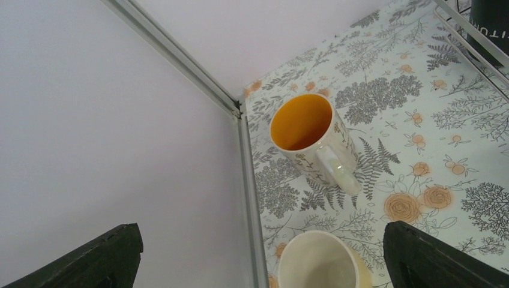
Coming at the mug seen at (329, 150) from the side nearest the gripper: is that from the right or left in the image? left
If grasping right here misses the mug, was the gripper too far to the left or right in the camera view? left
